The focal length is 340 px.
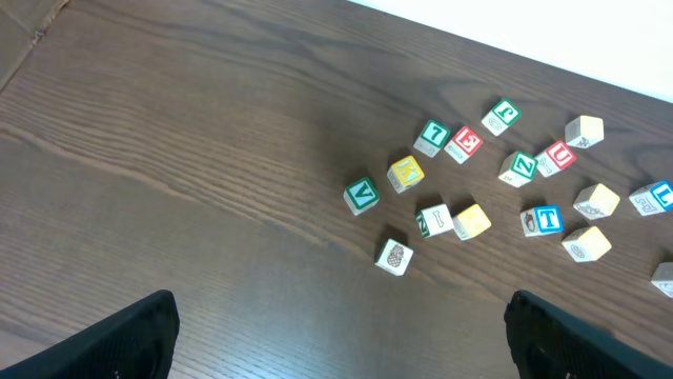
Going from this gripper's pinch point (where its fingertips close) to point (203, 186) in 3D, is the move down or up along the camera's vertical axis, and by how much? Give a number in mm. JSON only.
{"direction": "up", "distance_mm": 37}

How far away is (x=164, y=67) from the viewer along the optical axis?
1.486 feet

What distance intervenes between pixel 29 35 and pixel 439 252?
59.2 cm

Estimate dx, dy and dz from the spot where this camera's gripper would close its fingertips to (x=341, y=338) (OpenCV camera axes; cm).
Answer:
(0.3, 12.9, 27.9)

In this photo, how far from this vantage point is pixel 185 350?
0.361m

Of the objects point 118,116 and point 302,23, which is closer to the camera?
point 118,116

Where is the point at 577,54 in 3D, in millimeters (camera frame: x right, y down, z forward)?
(329, -187, 466)

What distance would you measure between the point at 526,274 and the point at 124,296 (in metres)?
0.461

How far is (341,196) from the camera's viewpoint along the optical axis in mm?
418

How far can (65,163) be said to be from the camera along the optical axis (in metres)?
0.408

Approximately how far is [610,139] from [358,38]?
14.81 inches

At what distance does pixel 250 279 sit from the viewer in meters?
0.385

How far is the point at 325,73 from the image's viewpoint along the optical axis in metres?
0.465

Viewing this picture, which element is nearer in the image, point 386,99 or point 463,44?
point 386,99

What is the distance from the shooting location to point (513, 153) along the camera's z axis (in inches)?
17.70

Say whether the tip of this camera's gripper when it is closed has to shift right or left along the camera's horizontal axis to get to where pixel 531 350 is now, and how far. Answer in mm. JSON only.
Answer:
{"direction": "right", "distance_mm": 50}

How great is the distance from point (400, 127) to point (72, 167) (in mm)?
408

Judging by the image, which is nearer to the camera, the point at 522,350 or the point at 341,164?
the point at 522,350

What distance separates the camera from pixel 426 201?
424mm

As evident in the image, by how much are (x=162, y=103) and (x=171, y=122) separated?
0.102ft

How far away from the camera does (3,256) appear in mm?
375

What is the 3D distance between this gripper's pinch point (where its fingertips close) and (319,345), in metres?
0.308

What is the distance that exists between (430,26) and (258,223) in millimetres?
373

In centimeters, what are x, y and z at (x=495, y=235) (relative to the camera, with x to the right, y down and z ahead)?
(19.2, 5.6, 41.7)

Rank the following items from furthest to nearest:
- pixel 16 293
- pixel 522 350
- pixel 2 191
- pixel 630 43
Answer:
pixel 630 43
pixel 2 191
pixel 16 293
pixel 522 350

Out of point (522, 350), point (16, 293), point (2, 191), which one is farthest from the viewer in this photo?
point (2, 191)

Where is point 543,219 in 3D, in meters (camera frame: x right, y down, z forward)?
(0.237, 0.034, 0.395)
